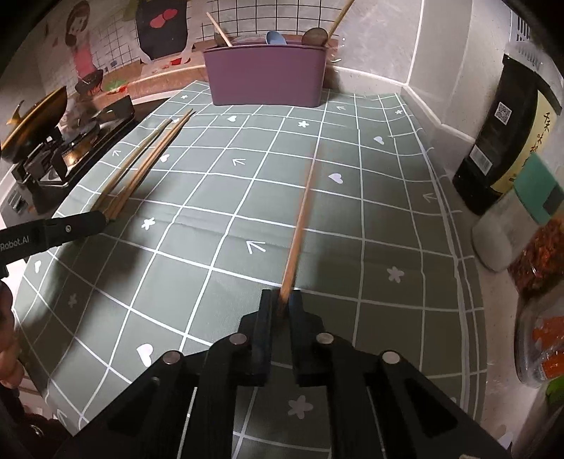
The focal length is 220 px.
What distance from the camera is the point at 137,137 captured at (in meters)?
0.252

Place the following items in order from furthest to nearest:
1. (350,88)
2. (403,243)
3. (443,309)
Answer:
(350,88), (403,243), (443,309)

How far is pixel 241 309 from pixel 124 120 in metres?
0.418

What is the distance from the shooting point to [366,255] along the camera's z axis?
0.480 ft

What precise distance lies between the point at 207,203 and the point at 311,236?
3.60 inches

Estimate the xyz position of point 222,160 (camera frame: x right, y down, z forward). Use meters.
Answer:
(-0.062, -0.083, 0.211)

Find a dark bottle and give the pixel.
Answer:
(507, 140)

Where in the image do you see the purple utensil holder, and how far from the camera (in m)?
(265,75), 0.256 m

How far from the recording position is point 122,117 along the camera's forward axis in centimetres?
28.8

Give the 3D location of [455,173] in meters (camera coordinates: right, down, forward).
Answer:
(0.221, -0.084, 0.198)

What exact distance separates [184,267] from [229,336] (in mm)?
80

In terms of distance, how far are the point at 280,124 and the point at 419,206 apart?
19.5 centimetres

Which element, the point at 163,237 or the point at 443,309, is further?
the point at 163,237

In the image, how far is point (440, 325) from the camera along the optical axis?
4.41 inches

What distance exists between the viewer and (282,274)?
0.458 feet

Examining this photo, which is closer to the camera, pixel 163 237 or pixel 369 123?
pixel 163 237

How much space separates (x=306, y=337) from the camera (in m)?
0.080

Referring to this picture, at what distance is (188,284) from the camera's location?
134 millimetres

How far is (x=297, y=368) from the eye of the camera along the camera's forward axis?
0.066 meters

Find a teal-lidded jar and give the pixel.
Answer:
(517, 222)
